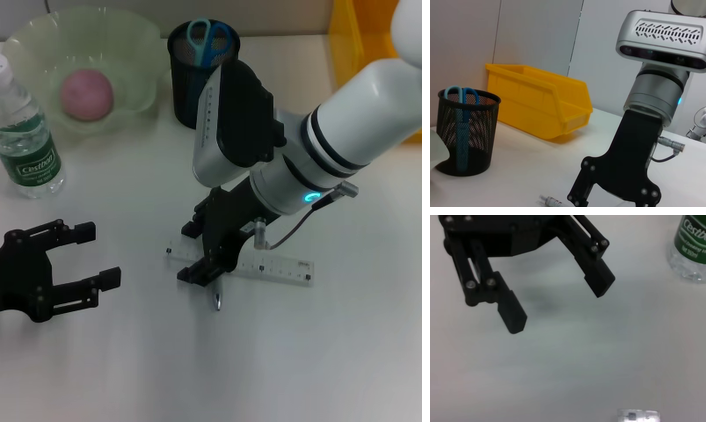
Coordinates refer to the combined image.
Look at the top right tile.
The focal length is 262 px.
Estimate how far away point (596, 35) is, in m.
0.90
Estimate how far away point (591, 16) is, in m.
0.90
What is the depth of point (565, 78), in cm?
62.6
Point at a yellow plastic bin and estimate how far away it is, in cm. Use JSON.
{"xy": [542, 101], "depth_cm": 51.7}
